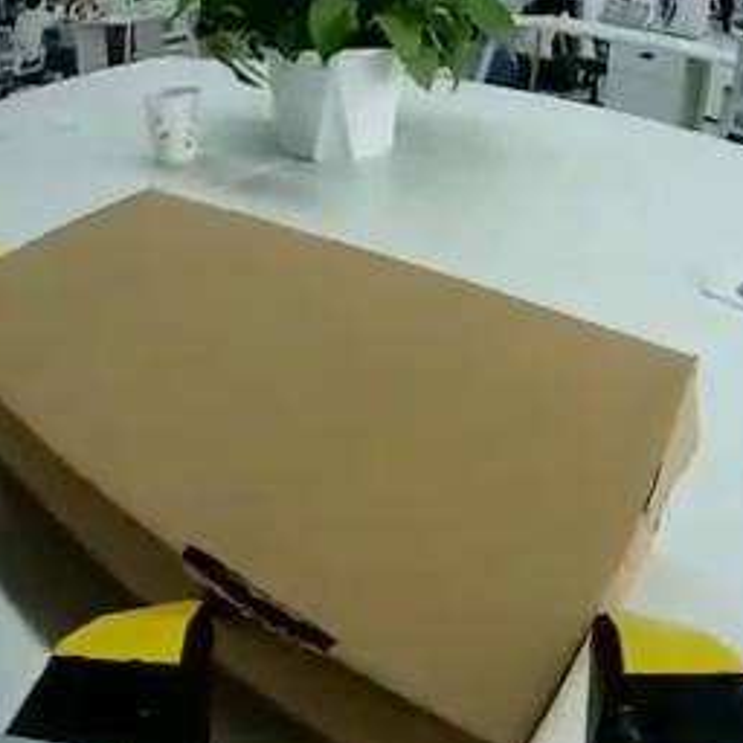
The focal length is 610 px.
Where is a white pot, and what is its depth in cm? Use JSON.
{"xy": [332, 108], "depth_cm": 61.0}
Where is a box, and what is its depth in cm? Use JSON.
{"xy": [410, 465], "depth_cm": 13.6}
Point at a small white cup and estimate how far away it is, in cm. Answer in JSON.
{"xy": [172, 108], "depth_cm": 62.6}
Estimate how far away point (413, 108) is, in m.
0.898
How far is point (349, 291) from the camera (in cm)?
20.1
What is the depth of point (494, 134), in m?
0.773
